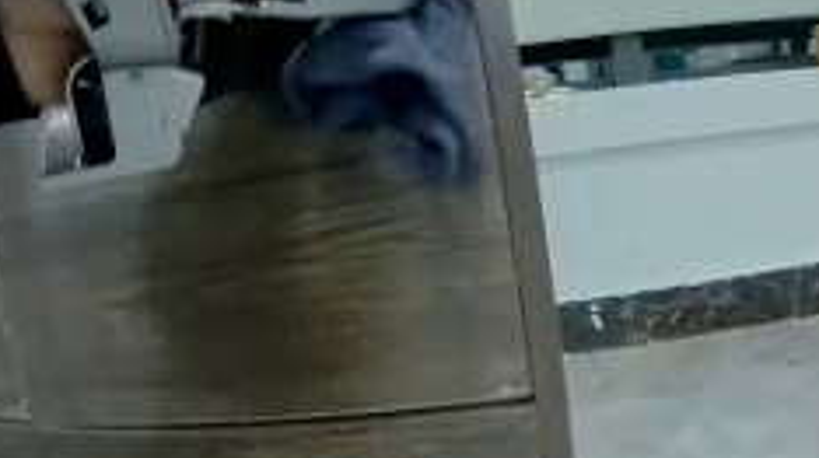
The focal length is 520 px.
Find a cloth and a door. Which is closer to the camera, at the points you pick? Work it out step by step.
Cloth: pixel (383, 54), depth ≈ 21.5 cm
Door: pixel (253, 263), depth ≈ 29.1 cm
Depths: 21.5 < 29.1
Closer to the camera: cloth
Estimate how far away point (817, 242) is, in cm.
79.2
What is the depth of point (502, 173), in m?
0.273
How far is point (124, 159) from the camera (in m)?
0.198
